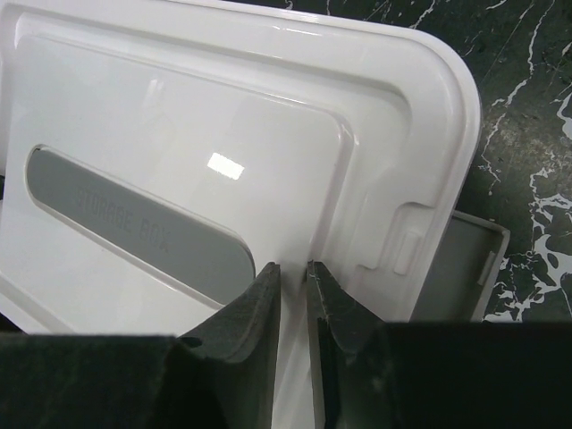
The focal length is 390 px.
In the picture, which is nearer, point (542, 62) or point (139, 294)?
point (139, 294)

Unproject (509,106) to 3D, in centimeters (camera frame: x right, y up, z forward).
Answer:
(14.3, 6.9, 24.2)

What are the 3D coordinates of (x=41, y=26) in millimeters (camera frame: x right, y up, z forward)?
(-140, 108, 225)

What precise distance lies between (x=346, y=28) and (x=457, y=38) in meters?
0.158

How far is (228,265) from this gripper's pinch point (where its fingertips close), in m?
0.029

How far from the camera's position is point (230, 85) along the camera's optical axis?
16.4 centimetres

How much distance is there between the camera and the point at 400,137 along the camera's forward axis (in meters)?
0.132

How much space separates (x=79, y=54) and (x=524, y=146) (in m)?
0.267

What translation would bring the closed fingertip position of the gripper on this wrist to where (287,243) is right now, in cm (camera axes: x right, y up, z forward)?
(0.4, 0.8, 0.4)

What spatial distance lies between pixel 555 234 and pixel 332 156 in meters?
0.181

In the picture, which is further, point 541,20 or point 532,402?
point 541,20

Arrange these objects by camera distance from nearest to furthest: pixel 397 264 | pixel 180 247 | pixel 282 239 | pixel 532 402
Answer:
pixel 532 402 → pixel 397 264 → pixel 282 239 → pixel 180 247

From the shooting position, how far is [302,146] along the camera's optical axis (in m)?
0.149

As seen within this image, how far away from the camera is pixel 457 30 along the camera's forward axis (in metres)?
0.254

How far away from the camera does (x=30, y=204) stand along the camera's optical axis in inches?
9.40

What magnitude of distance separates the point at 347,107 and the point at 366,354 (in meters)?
0.115

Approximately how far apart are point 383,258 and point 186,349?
106 mm

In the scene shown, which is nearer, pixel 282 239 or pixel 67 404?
pixel 67 404

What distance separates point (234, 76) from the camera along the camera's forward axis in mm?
164

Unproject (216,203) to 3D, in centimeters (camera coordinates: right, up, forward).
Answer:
(-3.0, 0.5, 17.0)

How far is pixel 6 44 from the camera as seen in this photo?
0.237 meters

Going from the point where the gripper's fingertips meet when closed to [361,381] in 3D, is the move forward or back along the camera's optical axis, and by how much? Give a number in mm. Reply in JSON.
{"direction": "back", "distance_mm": 102}

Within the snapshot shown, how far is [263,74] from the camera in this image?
157 millimetres

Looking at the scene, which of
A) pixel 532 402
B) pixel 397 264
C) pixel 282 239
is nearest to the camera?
pixel 532 402

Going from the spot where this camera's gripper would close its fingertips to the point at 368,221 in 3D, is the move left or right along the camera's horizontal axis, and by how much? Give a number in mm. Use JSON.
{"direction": "right", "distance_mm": 32}

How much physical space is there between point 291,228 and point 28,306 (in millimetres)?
193

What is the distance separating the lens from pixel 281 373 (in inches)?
6.22
